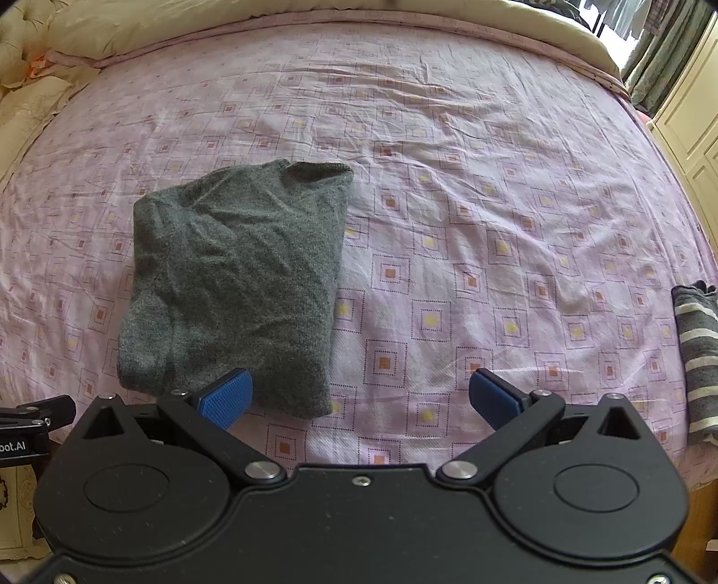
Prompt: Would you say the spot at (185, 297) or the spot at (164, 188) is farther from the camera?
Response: The spot at (164, 188)

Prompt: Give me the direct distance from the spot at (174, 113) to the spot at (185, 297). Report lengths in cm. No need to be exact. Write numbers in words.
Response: Thirty-six centimetres

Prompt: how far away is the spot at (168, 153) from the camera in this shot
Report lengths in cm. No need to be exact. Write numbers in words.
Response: Thirty-nine centimetres

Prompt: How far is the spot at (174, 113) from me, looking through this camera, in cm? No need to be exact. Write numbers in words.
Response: Forty-two centimetres

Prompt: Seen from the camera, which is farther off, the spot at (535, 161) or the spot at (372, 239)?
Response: The spot at (535, 161)

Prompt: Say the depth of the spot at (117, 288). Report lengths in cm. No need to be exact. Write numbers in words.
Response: Thirty centimetres

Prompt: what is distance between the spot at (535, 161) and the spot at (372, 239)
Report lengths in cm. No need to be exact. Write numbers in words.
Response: Twenty-seven centimetres

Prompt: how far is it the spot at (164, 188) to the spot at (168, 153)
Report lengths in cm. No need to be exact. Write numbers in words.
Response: Seven centimetres

